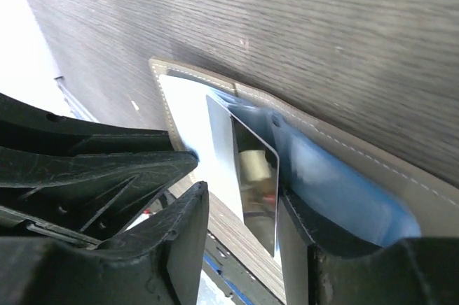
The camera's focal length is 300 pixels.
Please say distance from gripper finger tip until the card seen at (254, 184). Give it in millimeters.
7 millimeters.
